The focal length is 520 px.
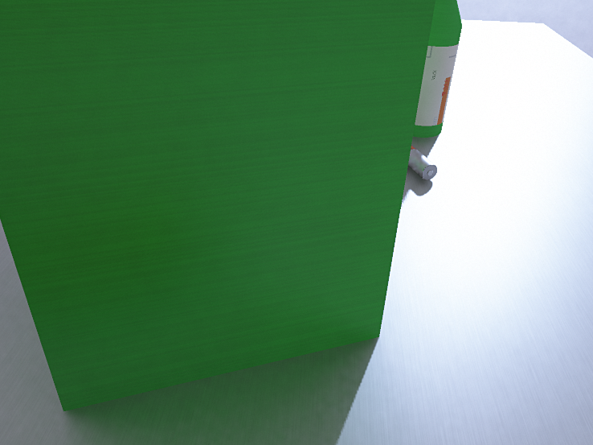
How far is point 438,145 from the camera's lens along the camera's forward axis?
24.38 inches

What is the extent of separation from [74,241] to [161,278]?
0.048m

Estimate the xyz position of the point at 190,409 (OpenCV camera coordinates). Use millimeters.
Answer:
(-61, 108, 302)

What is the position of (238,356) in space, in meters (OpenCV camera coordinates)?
(-0.036, 0.082, 0.321)

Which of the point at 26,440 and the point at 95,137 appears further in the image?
the point at 26,440

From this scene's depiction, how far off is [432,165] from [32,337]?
391 millimetres

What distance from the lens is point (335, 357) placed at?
33.9 cm

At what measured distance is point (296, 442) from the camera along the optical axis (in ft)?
0.942

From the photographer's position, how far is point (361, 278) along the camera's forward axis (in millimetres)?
320

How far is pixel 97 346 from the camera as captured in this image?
0.922ft

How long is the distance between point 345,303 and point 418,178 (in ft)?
0.853

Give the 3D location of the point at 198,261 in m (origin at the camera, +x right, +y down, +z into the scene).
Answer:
(-0.051, 0.021, 0.273)

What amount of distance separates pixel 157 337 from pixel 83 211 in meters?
0.090

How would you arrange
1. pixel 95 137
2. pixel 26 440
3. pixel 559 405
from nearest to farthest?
pixel 95 137
pixel 26 440
pixel 559 405

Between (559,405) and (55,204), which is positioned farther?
(559,405)

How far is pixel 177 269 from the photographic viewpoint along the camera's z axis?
27.2 centimetres

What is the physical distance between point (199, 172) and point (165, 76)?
0.156 ft

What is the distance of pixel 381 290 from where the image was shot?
332mm

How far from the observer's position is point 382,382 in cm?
32.3

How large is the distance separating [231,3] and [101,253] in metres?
0.130

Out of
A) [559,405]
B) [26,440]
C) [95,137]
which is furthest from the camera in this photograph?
[559,405]

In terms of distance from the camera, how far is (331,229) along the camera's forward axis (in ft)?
0.956
